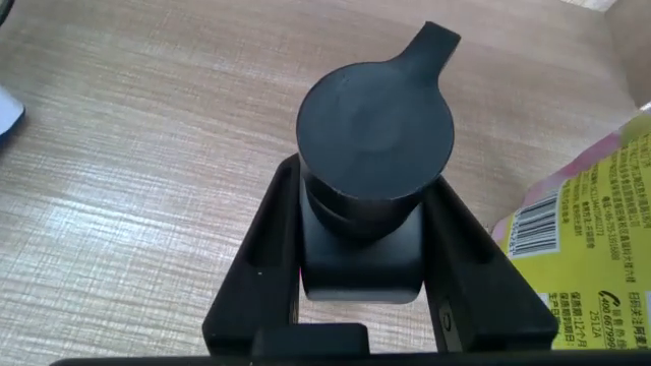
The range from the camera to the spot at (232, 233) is 8.2 in.
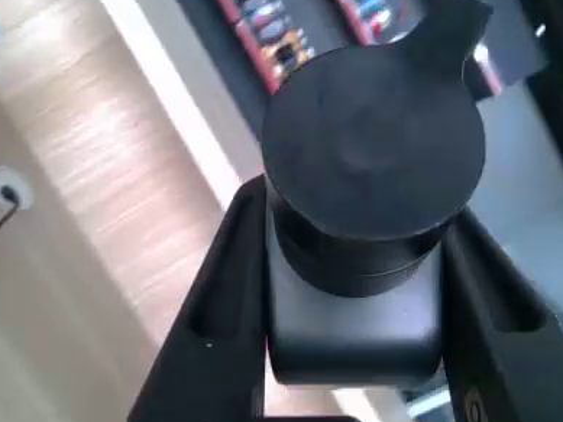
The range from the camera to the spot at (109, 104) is 24.1 in.
